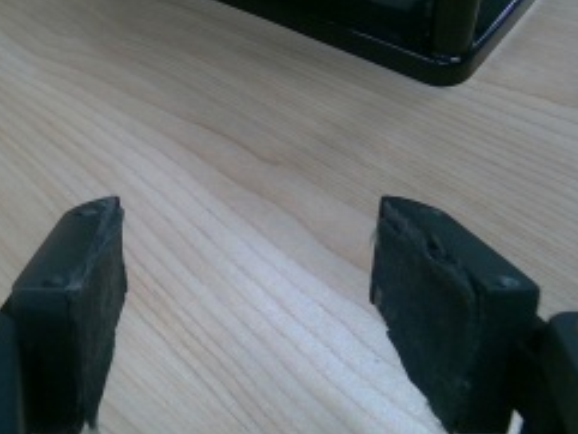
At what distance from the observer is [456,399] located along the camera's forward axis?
3.16 inches

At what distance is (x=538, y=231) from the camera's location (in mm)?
194

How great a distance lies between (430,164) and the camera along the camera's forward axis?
213 millimetres

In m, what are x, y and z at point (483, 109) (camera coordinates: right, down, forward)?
(0.077, -0.044, 0.224)

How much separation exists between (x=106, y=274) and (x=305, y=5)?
209 mm

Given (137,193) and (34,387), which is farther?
(137,193)

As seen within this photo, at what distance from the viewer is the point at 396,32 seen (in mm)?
235

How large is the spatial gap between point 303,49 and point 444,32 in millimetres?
67

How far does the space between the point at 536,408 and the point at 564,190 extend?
0.15m

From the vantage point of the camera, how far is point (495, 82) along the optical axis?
9.10 inches

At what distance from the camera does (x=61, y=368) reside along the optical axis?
0.07 m

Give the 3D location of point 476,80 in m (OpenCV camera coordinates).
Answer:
(0.077, -0.058, 0.233)

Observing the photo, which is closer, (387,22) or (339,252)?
(339,252)

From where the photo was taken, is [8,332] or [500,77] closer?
[8,332]

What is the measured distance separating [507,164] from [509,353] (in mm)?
147

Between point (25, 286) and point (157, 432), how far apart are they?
121mm

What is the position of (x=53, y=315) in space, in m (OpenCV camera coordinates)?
(-0.031, 0.013, 0.064)

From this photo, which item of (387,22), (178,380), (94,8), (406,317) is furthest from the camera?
(94,8)

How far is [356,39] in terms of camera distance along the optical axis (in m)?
0.24

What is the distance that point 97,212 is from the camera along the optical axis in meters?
0.09

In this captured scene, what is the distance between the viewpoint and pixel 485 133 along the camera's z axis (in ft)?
0.71

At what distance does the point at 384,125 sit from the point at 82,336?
0.587ft

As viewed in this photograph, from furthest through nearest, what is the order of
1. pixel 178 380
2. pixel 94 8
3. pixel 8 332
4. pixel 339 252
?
1. pixel 94 8
2. pixel 339 252
3. pixel 178 380
4. pixel 8 332
